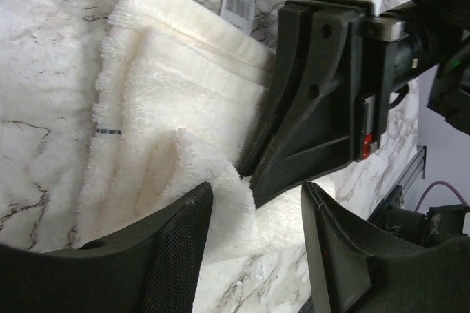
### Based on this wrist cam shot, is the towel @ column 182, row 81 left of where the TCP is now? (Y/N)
Y

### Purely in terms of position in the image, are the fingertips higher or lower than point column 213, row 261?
The fingertips are higher in the image.

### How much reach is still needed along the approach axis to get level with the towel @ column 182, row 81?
Close to 0.045 m.

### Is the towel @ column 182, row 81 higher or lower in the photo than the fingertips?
The towel @ column 182, row 81 is higher in the photo.

